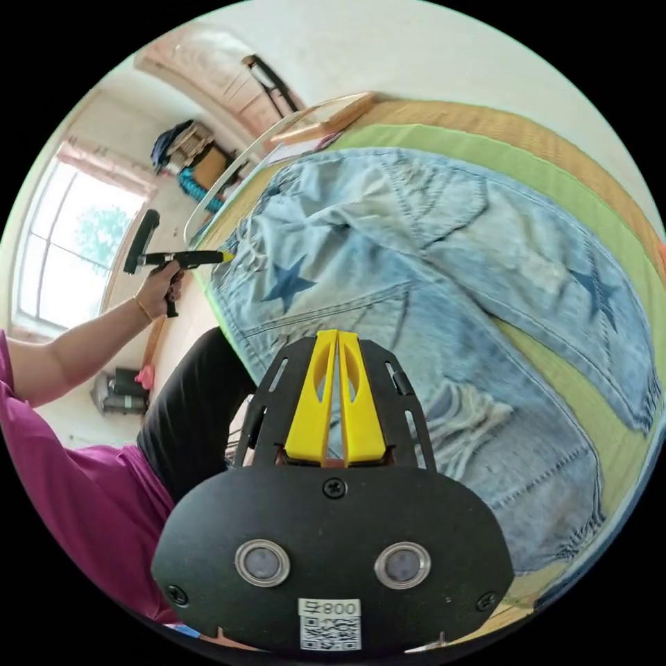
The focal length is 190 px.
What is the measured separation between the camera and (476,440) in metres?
0.152

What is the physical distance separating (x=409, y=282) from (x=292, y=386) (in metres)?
0.199

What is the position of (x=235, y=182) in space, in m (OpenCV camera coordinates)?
(-0.937, -1.455, 1.335)

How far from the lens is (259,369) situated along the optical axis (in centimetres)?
29.2

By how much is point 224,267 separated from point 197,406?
0.328 metres

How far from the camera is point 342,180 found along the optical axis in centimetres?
33.1

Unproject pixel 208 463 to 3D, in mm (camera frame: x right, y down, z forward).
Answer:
(-244, 238, 282)

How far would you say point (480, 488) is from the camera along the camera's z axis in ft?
0.441

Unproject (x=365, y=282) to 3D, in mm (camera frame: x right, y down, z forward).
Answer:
(39, -74, 248)

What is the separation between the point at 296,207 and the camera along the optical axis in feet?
1.178

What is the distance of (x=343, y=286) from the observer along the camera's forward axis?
0.262 m

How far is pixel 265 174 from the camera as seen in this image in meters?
0.548

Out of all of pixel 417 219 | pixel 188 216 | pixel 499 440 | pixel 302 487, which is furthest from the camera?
pixel 188 216

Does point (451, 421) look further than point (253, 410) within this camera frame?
Yes

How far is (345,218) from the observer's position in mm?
281

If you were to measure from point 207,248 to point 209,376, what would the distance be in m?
0.513

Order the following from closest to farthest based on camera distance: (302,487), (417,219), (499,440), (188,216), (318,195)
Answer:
1. (302,487)
2. (499,440)
3. (417,219)
4. (318,195)
5. (188,216)

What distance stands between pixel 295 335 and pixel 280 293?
0.273 feet

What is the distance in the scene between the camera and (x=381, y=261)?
24.1 cm

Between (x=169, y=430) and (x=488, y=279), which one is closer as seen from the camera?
(x=488, y=279)

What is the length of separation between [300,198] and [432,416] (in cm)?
46.4

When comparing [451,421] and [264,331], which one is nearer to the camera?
[451,421]

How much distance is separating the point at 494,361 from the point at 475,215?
0.675ft
